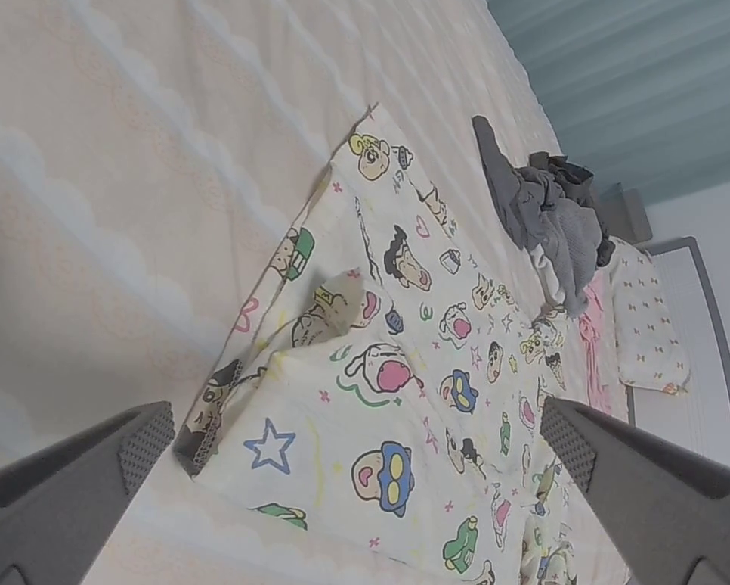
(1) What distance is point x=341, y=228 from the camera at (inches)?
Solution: 9.7 in, roughly.
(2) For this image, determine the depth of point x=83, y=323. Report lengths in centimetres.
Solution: That's 13.1 cm.
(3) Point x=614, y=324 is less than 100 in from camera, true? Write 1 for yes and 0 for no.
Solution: 1
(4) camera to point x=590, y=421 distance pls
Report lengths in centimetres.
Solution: Roughly 8.1 cm.
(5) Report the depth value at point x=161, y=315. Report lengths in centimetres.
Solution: About 15.9 cm.
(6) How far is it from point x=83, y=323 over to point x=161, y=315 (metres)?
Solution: Estimated: 0.034 m.
